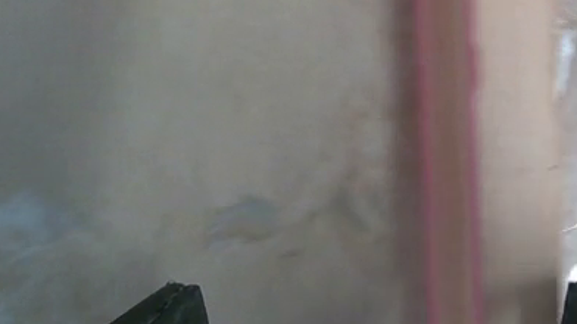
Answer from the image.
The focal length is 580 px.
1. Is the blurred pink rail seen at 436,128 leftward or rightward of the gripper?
My answer: right.
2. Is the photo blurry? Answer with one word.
Yes
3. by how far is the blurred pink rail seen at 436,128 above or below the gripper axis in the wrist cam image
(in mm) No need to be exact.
Roughly 20 millimeters up.
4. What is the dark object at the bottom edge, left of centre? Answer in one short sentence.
It looks like the tip of one of the gripper's black fingers.
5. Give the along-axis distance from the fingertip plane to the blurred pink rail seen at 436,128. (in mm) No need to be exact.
Around 29 millimeters forward.
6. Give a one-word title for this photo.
Blur
